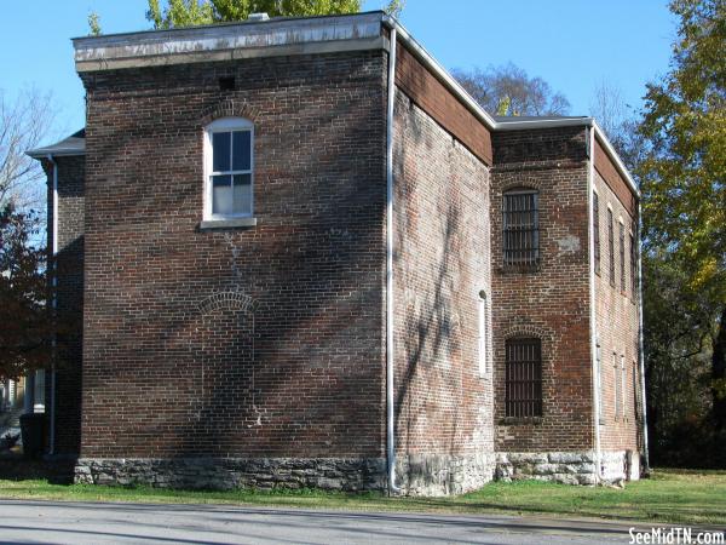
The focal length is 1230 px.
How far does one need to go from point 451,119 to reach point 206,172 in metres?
6.02

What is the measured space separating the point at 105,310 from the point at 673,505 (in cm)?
1064

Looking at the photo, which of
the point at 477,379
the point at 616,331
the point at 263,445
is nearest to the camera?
the point at 263,445

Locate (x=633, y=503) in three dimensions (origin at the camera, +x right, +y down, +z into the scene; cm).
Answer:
(475, 405, 2155)

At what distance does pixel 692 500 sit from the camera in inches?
913

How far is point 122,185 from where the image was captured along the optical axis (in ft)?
73.2

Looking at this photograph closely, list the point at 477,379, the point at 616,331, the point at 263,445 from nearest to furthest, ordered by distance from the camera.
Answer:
the point at 263,445
the point at 477,379
the point at 616,331

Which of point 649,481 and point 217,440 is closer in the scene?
point 217,440

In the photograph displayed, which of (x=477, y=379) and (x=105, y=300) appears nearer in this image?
(x=105, y=300)

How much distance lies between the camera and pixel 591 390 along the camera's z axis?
27.8 meters

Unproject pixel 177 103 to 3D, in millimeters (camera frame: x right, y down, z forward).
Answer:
(-3369, -3062, 22250)

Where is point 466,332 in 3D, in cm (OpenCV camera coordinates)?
(222, 128, 2630)

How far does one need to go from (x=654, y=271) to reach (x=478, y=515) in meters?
28.6

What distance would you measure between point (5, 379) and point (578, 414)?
496 inches

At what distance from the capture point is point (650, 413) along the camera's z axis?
45844mm

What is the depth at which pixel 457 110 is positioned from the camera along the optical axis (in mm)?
26125

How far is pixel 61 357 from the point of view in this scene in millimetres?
27844

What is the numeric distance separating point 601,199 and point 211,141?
1232 cm

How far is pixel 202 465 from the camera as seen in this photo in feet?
70.2

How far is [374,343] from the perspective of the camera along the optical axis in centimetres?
2092

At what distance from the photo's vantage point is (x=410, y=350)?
22250 mm

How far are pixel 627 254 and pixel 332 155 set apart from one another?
1672 centimetres

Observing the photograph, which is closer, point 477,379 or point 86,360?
point 86,360
